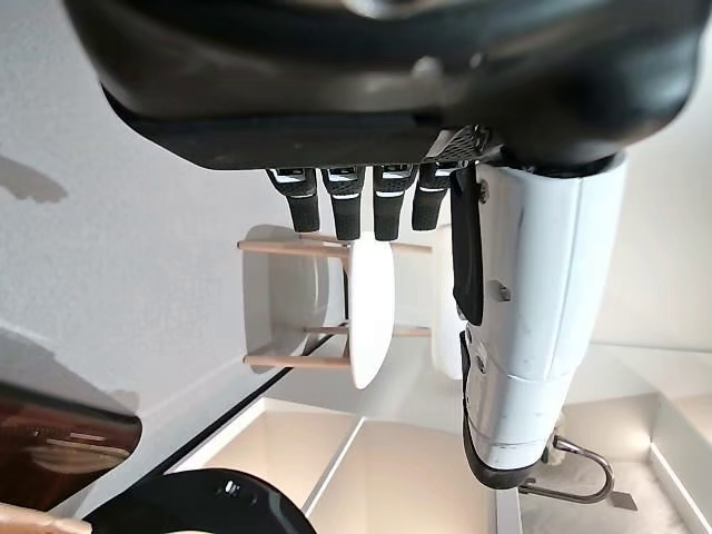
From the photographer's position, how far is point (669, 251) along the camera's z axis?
42.69 inches

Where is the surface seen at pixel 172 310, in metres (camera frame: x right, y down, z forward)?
(-0.416, 0.107, 0.781)

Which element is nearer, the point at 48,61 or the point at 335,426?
the point at 48,61

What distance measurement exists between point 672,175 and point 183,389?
1.428 m

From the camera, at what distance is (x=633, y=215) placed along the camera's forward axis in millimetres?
1080

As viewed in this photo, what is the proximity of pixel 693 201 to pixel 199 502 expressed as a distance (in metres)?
1.381

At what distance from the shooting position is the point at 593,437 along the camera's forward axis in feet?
3.817

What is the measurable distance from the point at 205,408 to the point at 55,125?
0.664 metres

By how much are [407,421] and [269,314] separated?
531mm

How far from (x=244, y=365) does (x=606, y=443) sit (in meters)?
1.157

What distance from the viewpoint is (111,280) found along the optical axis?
25.78 inches

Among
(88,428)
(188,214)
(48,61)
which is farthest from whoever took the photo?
(188,214)

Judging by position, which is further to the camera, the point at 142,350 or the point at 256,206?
the point at 256,206

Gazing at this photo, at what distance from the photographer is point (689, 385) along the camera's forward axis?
1111 millimetres

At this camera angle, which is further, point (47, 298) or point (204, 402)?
point (204, 402)

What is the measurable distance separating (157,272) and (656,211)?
1345mm

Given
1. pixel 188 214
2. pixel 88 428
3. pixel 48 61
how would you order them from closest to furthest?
pixel 88 428, pixel 48 61, pixel 188 214

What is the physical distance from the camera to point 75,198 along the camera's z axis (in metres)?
0.591

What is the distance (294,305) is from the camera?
1.241 m

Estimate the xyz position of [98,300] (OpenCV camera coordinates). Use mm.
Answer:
(-468, 69, 633)

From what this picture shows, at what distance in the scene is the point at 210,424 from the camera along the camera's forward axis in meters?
0.897

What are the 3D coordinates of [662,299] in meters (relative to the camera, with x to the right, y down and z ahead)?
(0.927, 0.119, 1.118)

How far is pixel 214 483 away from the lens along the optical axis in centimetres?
41.1
